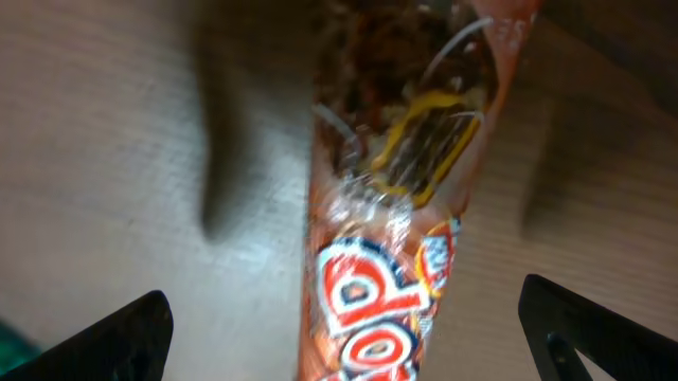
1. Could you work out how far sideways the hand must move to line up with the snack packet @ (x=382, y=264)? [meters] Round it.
0.01 to the right
